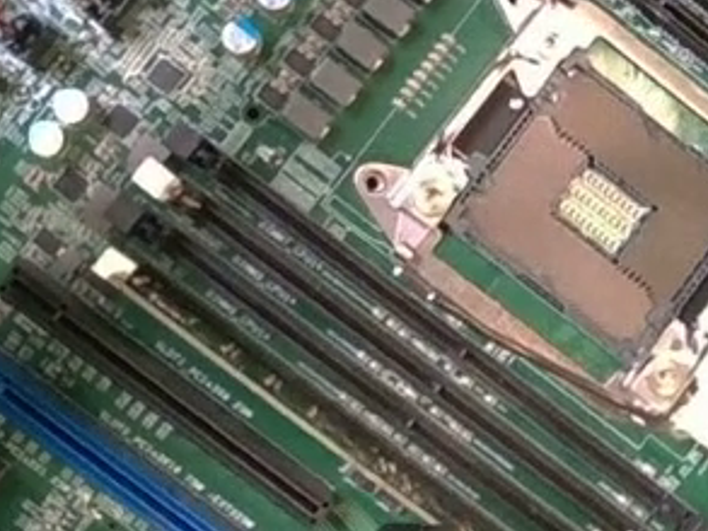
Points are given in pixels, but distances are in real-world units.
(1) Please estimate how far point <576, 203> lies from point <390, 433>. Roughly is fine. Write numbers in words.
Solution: Seven centimetres.
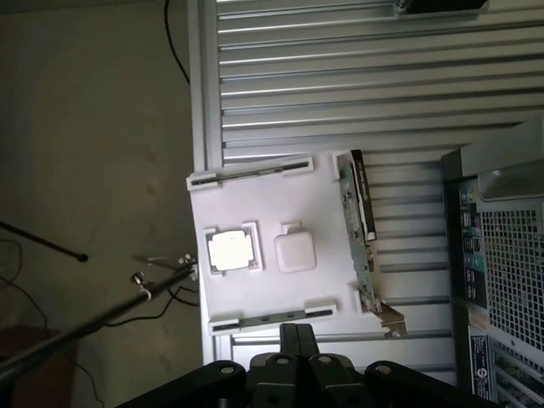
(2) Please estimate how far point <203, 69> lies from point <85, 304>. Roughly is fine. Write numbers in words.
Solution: One hundred twenty-three centimetres.
